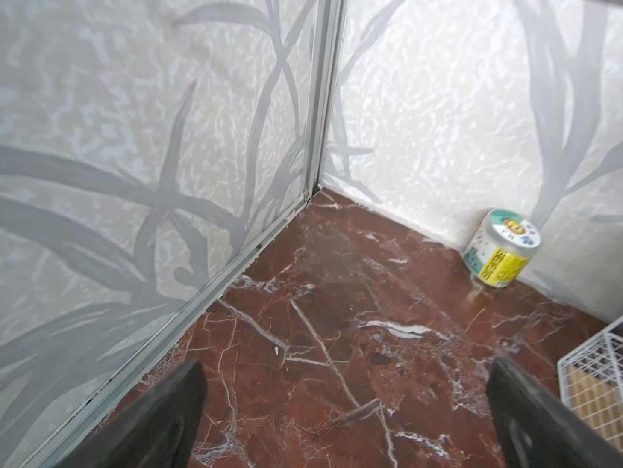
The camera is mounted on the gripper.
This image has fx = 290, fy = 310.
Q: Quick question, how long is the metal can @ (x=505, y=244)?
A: about 11.3 cm
